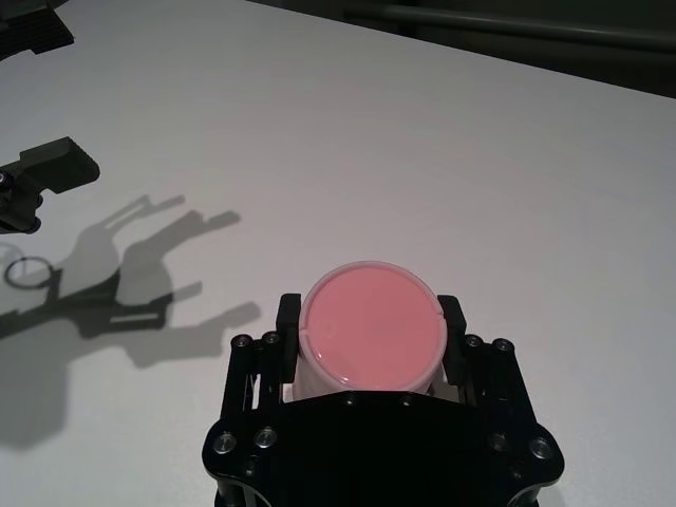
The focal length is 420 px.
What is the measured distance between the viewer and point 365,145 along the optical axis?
32.6 cm

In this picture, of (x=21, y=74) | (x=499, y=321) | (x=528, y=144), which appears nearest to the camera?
(x=499, y=321)

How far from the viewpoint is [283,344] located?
0.15 meters

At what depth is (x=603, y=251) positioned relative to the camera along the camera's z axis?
0.820 ft

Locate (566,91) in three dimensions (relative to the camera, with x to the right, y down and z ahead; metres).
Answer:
(0.179, -0.132, 0.326)

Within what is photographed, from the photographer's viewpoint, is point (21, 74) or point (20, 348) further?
point (21, 74)

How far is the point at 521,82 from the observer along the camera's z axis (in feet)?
1.11

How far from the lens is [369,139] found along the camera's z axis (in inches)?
12.91

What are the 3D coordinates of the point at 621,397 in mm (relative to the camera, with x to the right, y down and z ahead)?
(141, 70, 207)

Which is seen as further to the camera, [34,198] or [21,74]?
[21,74]

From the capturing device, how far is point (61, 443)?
23.3 centimetres

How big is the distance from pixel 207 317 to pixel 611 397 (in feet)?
0.75

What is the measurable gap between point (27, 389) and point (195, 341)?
0.354 feet

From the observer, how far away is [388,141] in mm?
324

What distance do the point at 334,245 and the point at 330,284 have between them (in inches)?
4.71

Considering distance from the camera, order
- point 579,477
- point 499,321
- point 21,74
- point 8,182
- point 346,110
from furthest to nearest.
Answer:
1. point 21,74
2. point 346,110
3. point 499,321
4. point 579,477
5. point 8,182

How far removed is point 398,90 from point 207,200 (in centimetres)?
18.5

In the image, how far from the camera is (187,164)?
0.34 meters

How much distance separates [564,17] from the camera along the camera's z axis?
72.0 cm

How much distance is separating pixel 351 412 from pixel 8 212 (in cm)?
14.1

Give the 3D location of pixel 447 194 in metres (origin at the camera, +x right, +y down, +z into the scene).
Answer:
(0.074, -0.044, 0.289)

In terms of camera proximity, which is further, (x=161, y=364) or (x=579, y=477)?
(x=161, y=364)

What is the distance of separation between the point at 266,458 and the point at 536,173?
26.5cm
